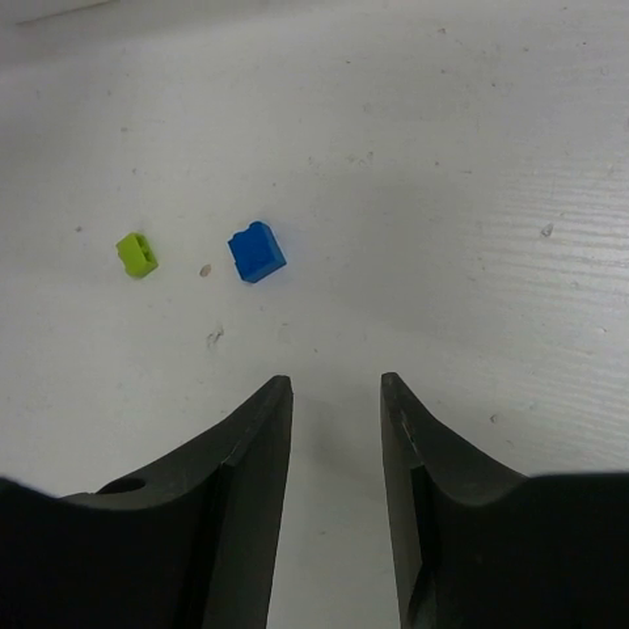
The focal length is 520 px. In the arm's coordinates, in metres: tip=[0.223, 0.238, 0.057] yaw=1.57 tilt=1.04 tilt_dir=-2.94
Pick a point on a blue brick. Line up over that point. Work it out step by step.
Blue brick: at (256, 252)
Spot straight below the gripper: (373, 385)
Gap right in the picture ≈ -0.042 m
Gap up in the picture ≈ 0.050 m
Picture right, in the arm's axes = (cos(yaw), sin(yaw)) = (cos(1.57), sin(1.57)) = (0.001, 1.000)
Picture up, in the arm's axes = (-sin(yaw), cos(yaw)) = (-1.000, 0.001)
Move = gap right · picture right + gap up · picture up = -0.042 · (0.001, 1.000) + 0.050 · (-1.000, 0.001) = (-0.050, -0.042) m
Target = tip + move = (0.223, 0.238) + (-0.050, -0.042) = (0.173, 0.196) m
Distance to move = √((-0.050)² + (-0.042)²) = 0.065 m
Lined up before moving (within 0.02 m)? 0.065 ≥ 0.02, so no
